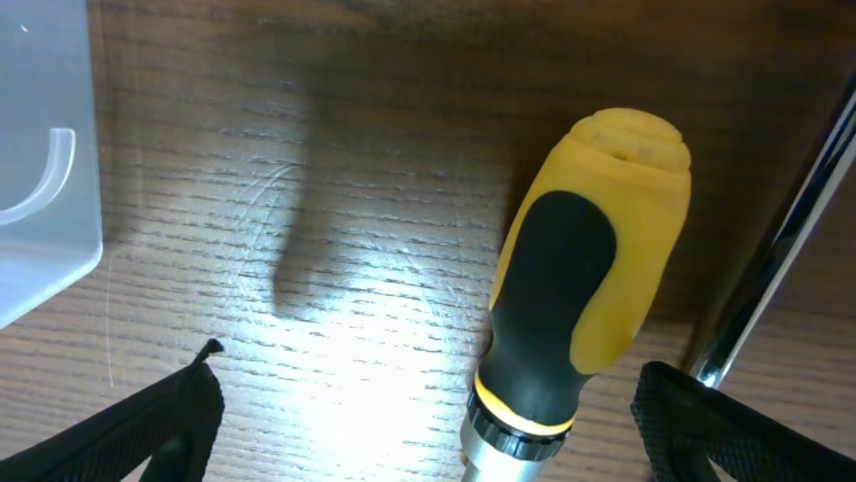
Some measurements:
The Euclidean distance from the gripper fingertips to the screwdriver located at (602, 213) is 0.054 meters.
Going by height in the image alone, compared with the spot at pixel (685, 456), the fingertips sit higher.
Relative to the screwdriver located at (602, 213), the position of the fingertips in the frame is lower.
